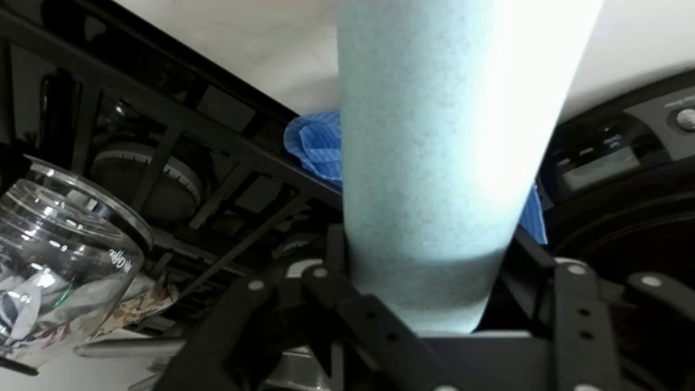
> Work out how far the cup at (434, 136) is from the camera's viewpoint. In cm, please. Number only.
10
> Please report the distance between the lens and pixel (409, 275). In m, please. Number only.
0.13
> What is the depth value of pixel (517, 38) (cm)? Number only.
8
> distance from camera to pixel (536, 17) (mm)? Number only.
82
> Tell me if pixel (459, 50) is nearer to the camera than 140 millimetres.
Yes.
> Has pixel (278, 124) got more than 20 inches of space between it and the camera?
No.
